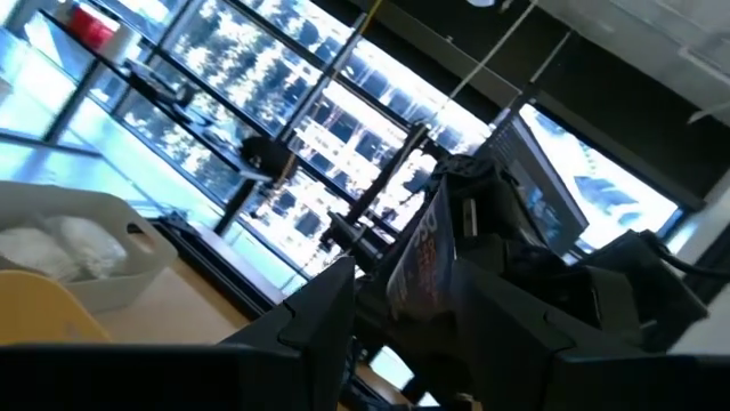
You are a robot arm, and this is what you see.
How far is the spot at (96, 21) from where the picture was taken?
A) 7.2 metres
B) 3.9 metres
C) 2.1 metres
C)
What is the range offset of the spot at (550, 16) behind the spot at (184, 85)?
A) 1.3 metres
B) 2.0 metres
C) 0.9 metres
C)
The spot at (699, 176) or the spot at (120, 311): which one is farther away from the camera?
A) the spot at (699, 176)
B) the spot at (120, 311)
A)
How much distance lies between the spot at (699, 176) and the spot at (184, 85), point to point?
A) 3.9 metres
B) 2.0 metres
A)
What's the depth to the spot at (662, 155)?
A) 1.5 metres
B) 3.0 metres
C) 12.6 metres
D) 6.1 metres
B)
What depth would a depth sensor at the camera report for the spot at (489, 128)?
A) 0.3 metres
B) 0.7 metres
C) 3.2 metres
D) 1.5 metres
C)
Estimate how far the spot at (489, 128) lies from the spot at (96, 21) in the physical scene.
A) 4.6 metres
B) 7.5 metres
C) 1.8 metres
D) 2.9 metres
D)
